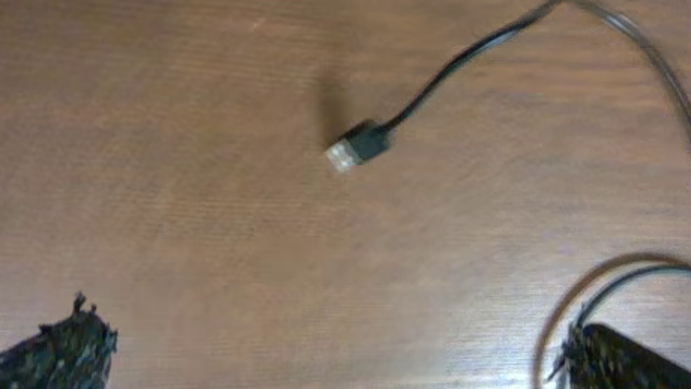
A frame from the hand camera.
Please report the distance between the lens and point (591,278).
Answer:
Approx. 228 millimeters
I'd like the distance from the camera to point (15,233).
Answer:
Approx. 198 millimeters
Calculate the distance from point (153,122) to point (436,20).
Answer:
Approx. 126 millimeters
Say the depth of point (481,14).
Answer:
Approx. 208 millimeters
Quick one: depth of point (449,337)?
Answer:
Approx. 224 millimeters
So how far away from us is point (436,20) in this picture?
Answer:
Approx. 207 millimeters
